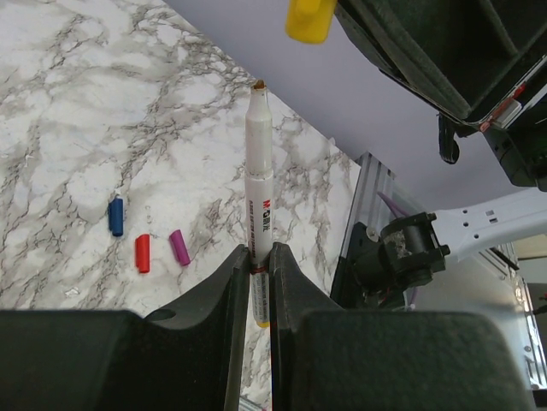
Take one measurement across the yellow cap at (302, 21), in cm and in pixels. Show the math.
True size ≈ 1.0 cm
Opposite edges: (286, 21), (331, 21)
Apparent size = 331 - 286 = 45 px
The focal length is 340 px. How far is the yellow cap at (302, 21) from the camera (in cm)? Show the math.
Distance = focal length · true size / apparent size = 340 · 1.0 / 45 = 7.6 cm
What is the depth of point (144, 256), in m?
0.354
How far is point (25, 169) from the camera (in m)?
0.336
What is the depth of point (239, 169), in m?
0.505
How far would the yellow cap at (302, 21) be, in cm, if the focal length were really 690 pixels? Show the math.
Distance = focal length · true size / apparent size = 690 · 1.0 / 45 = 15.3 cm
